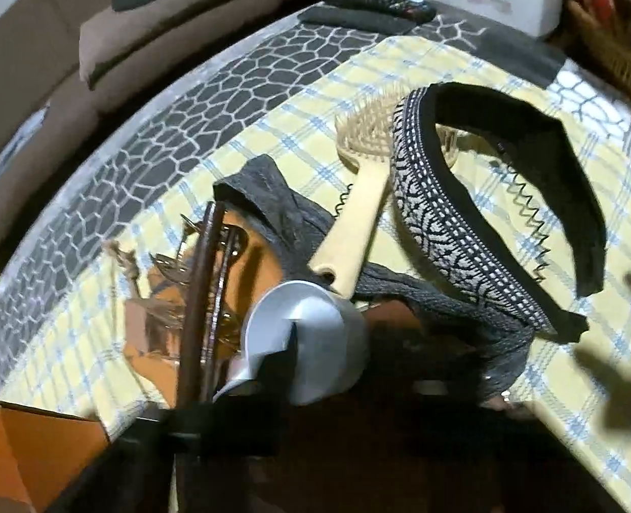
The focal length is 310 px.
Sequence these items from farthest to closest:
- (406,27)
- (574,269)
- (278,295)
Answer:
(406,27) → (574,269) → (278,295)

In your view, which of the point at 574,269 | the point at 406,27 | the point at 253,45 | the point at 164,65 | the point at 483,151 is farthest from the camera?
the point at 164,65

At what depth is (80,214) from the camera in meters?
0.286

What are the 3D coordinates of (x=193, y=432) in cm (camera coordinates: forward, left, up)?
(7.1, 3.4, -4.8)

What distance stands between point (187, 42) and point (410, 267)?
0.812 metres

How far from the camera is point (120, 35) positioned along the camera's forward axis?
1.673 ft

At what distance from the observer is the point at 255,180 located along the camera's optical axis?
181mm

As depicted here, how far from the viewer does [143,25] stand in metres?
0.522

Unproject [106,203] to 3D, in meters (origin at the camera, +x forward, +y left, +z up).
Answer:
(0.278, 0.226, 0.055)

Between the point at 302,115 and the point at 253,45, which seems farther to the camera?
the point at 253,45

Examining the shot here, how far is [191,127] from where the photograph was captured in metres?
0.290

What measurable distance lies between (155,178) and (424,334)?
0.885 ft

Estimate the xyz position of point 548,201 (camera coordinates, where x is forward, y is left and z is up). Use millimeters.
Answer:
(164, -154, 36)

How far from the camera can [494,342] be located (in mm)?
120

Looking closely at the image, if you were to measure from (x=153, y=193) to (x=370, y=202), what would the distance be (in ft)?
0.671

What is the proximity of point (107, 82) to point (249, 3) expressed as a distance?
0.435 metres

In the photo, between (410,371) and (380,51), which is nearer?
(410,371)

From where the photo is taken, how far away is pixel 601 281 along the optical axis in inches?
4.90

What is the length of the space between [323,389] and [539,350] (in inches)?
4.76

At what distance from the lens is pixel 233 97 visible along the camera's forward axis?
0.295m

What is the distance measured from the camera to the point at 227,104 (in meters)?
0.292

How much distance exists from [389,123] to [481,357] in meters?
0.177

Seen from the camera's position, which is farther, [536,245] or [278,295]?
[536,245]
